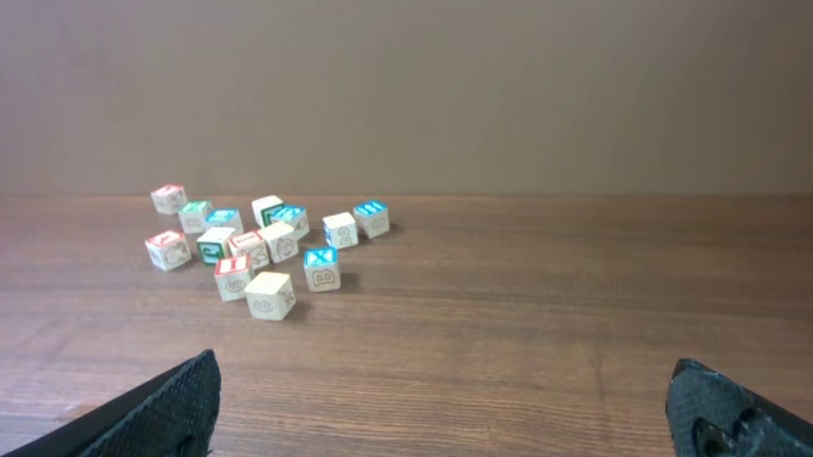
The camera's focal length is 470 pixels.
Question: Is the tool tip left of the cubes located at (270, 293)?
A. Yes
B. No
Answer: B.

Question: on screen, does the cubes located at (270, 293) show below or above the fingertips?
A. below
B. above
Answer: B.

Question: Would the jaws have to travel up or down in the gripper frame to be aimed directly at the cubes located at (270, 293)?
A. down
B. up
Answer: A.

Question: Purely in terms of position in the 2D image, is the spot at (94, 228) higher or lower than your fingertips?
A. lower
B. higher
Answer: B.

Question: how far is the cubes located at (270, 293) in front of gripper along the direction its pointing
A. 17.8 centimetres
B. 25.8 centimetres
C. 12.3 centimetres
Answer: B.

